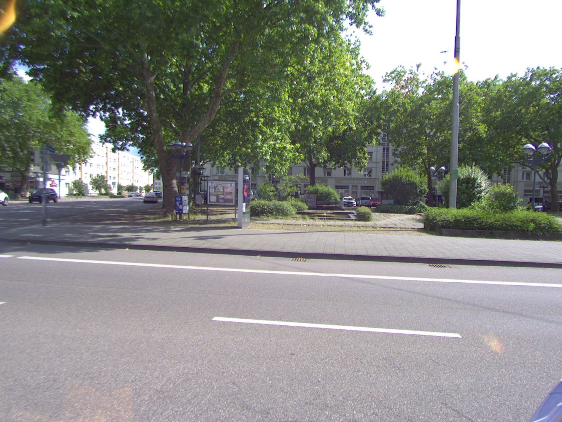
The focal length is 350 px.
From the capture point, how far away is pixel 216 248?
991 centimetres

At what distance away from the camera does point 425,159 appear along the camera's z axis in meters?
44.8

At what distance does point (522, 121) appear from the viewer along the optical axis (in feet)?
146

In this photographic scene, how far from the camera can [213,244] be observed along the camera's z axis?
10.3 m

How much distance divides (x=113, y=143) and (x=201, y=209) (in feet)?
55.8

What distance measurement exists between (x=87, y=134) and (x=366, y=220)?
55.2 meters

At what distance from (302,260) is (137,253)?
4380 mm

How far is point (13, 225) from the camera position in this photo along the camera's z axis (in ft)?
51.9

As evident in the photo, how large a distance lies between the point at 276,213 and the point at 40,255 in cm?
1269

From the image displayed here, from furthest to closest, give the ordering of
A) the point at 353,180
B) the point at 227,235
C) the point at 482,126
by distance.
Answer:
the point at 353,180
the point at 482,126
the point at 227,235

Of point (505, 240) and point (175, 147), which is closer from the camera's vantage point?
point (505, 240)

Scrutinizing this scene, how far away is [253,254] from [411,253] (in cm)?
433

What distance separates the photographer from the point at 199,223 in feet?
52.8

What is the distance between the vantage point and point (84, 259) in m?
8.27

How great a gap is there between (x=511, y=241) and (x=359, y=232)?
5096 millimetres

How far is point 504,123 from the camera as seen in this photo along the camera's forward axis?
38728 mm

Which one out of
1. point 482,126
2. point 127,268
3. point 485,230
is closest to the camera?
point 127,268

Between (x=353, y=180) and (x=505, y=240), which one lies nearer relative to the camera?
(x=505, y=240)

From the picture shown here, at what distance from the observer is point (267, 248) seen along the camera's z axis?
994cm

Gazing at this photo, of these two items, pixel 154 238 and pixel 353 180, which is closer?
pixel 154 238

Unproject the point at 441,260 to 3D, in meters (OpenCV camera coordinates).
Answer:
(4.17, 1.24, 8.94)

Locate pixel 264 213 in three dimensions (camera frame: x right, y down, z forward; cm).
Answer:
(-91, 14, 1981)

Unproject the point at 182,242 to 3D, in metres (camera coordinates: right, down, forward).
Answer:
(-2.97, 0.90, 10.67)
